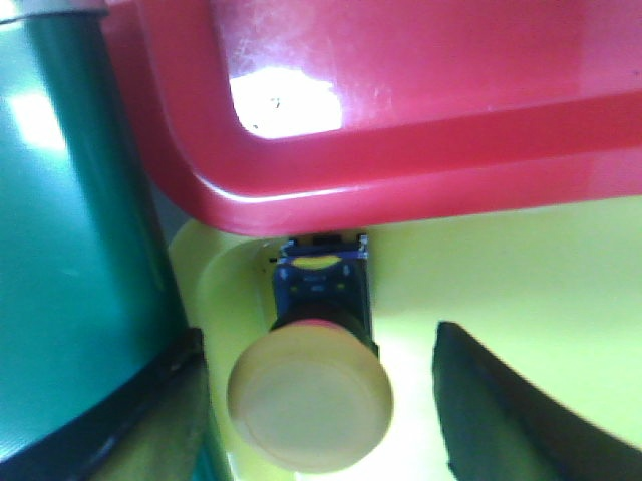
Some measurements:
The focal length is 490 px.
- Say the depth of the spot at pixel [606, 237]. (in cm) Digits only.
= 17.5
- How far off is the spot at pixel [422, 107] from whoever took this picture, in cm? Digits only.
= 16.3
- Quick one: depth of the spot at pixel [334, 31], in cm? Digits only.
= 16.0
